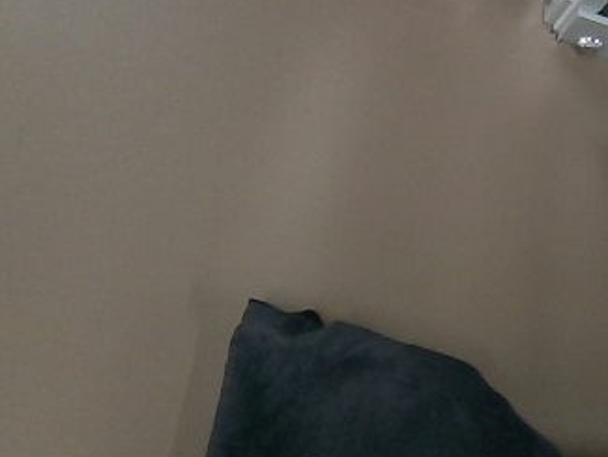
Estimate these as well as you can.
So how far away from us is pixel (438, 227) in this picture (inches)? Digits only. 11.7
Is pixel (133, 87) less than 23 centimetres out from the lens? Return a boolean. false
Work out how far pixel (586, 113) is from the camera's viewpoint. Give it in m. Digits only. 0.325
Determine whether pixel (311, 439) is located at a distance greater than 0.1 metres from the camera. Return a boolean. true
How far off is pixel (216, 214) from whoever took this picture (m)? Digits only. 0.285
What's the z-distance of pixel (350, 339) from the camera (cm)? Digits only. 26.5
